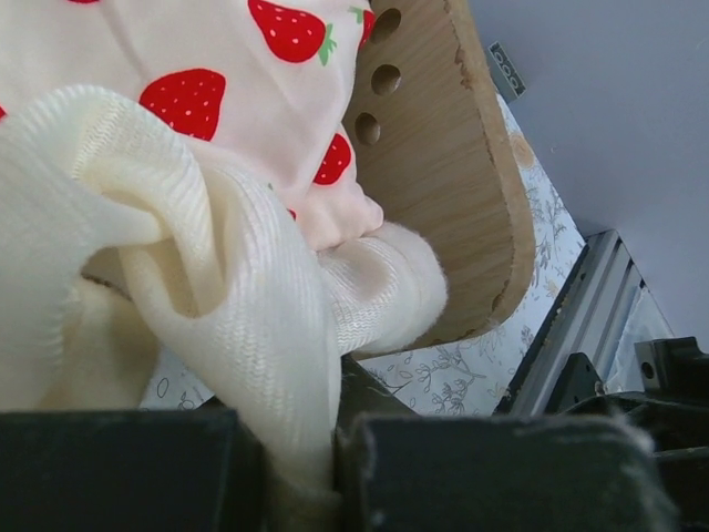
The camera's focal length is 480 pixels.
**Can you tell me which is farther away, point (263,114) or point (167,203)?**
Point (263,114).

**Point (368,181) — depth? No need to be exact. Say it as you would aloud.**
Six inches.

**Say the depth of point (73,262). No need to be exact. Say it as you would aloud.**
Three inches.

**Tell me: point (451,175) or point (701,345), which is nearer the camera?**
Point (451,175).

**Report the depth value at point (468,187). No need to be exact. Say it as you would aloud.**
Five inches.

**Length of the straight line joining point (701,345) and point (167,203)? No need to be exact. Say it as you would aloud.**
Twenty-eight inches.

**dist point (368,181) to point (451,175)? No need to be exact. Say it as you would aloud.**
One inch.

